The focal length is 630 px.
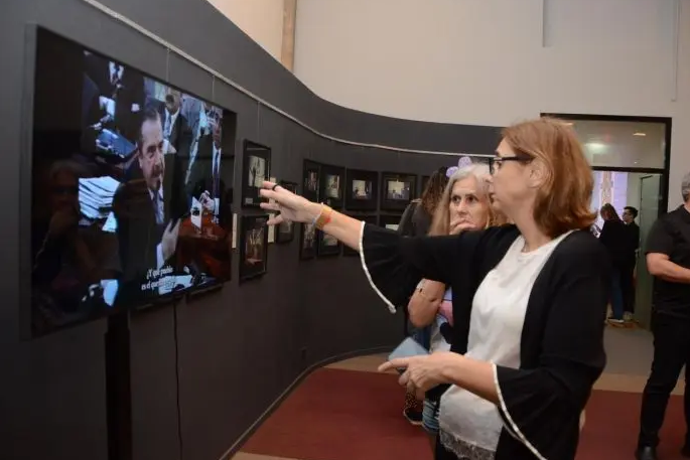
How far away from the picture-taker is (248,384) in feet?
13.0

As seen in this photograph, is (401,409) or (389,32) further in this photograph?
(389,32)

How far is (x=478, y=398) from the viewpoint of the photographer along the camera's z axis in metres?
1.56

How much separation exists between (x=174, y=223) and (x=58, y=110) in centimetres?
63

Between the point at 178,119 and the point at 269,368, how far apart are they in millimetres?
2773

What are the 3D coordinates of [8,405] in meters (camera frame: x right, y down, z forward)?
(-0.94, 0.49, 1.75)

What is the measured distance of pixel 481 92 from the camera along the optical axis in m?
7.79

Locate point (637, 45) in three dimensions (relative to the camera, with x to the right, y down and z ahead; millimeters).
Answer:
(3634, -2293, 7774)

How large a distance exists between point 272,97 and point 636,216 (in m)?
6.65

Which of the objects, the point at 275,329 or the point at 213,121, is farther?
the point at 275,329

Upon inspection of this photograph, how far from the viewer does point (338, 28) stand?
25.6 feet

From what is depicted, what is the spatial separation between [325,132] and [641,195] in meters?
5.73

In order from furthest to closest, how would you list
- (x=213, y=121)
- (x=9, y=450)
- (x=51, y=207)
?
(x=213, y=121) → (x=9, y=450) → (x=51, y=207)

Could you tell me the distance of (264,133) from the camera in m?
3.96

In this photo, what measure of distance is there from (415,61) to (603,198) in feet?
14.2

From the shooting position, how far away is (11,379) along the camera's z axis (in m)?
1.76

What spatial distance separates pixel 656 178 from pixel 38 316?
8384mm

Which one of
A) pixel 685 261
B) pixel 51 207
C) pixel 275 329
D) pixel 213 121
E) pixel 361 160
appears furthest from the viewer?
pixel 361 160

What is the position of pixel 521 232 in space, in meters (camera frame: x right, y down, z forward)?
(0.45, 0.01, 1.58)

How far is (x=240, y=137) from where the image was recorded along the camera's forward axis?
3510mm

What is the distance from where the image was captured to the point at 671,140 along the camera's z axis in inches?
304

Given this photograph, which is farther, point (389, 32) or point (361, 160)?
point (389, 32)

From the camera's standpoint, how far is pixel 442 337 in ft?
7.93
